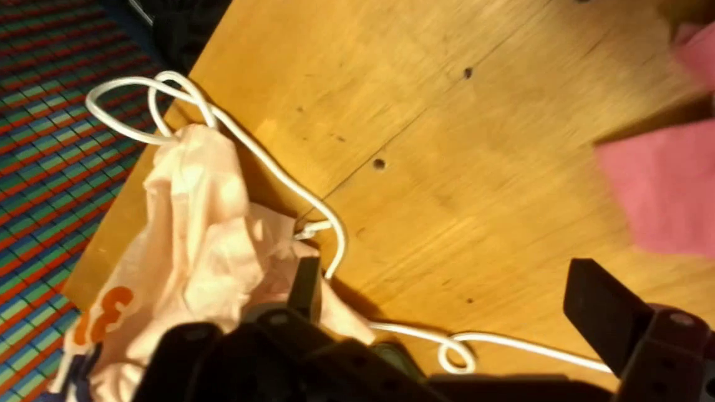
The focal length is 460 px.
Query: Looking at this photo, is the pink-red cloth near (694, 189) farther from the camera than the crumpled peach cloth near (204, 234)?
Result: no
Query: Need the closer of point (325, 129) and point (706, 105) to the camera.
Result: point (706, 105)
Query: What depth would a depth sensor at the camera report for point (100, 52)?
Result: 1207 mm
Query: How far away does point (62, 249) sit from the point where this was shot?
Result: 907 mm
